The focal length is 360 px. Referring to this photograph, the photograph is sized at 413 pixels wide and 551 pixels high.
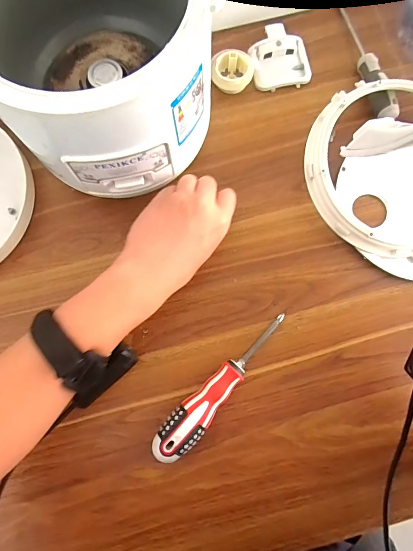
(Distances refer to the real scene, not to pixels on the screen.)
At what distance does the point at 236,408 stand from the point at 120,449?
0.414ft

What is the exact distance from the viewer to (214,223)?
33.3 centimetres

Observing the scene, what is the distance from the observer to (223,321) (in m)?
0.39

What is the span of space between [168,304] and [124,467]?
6.71 inches

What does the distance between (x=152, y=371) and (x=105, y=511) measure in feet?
0.47

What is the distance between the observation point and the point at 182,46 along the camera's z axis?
0.864 ft

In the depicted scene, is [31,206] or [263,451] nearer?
[263,451]

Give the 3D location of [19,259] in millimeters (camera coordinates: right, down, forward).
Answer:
(-212, -18, 403)

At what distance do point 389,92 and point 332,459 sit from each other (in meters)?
0.42

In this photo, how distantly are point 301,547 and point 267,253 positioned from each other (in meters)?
0.30

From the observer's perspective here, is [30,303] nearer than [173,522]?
No

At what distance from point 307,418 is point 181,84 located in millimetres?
336

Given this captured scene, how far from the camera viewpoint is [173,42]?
0.26m

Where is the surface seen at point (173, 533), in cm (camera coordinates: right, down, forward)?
(-3.2, 25.5, 35.2)

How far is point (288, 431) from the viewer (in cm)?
36.9

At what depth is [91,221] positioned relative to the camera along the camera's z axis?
0.41m

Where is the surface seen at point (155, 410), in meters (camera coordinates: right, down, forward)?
(-0.053, 0.141, 0.371)

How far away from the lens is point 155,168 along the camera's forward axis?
0.34m

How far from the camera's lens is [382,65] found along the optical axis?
44.6 cm

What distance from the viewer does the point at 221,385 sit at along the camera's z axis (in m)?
0.35

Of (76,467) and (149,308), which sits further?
(76,467)
